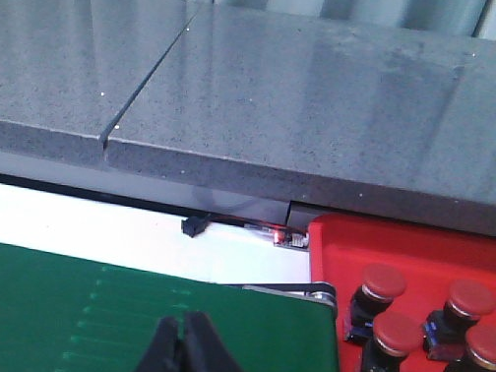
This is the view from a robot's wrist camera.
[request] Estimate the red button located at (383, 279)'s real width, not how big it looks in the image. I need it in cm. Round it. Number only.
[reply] 3
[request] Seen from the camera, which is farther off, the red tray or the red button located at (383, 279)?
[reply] red tray
